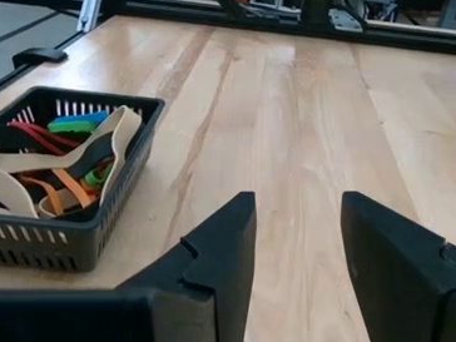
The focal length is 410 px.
Please say whether the small black slotted plastic bin at <59, 246> lies to the right of the robot's hand.
A: No
B: Yes
A
Would the gripper still be short of the small black slotted plastic bin at <59, 246> after advancing 45 millimeters in the direction it points?
A: No
B: Yes
B
Wrist camera view: which way, up or down, to aim the gripper at the small black slotted plastic bin at <59, 246>?
A: up
B: down
B
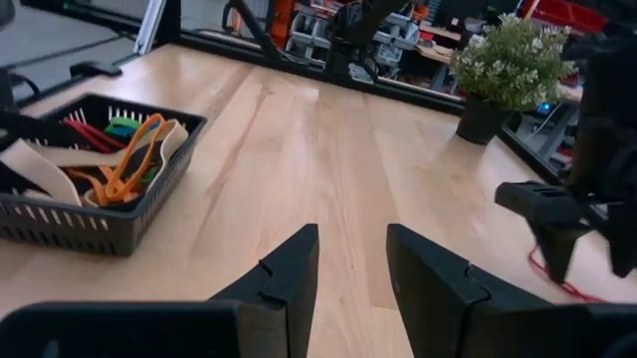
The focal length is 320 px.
Please say whether the small black slotted plastic bin at <96, 230> lies to the right of the robot's hand.
A: Yes
B: No
B
Would the gripper still be short of the small black slotted plastic bin at <96, 230> after advancing 100 millimeters in the direction it points?
A: Yes
B: No
B
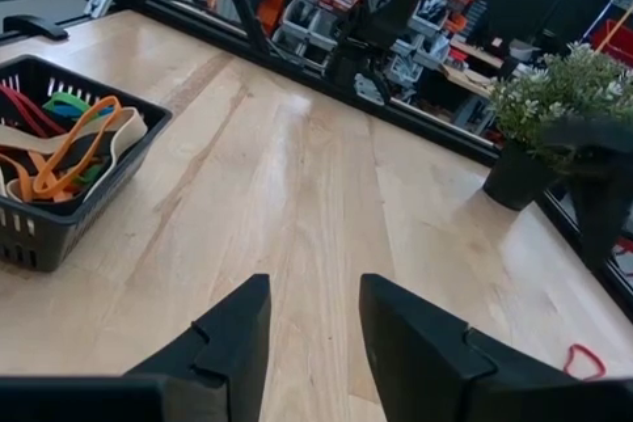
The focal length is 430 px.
Please say whether the small black slotted plastic bin at <29, 236> lies to the right of the robot's hand.
A: Yes
B: No
B
Would the gripper still be short of the small black slotted plastic bin at <29, 236> after advancing 40 millimeters in the direction it points?
A: No
B: Yes
B
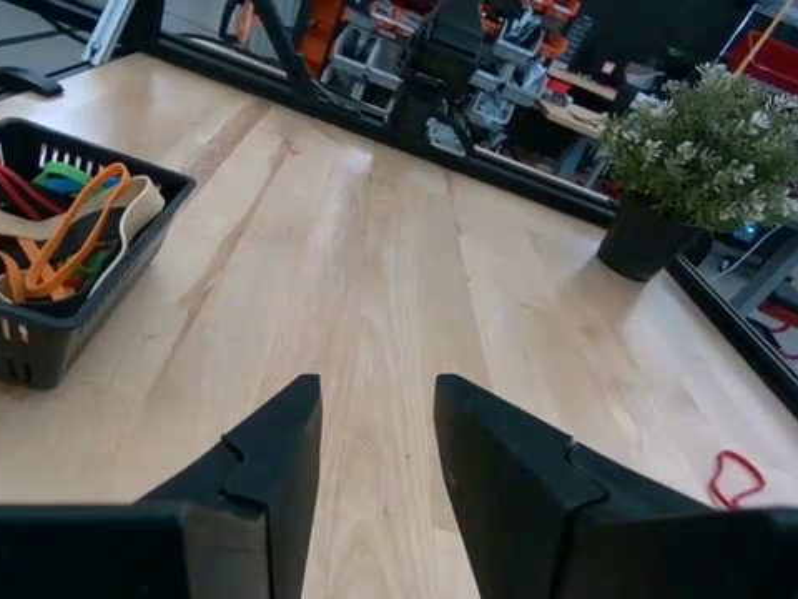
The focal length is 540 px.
Please say whether the small black slotted plastic bin at <19, 346> lies to the right of the robot's hand.
A: Yes
B: No
B
Would the gripper still be short of the small black slotted plastic bin at <19, 346> after advancing 200 millimeters in the direction it points?
A: No
B: Yes
A
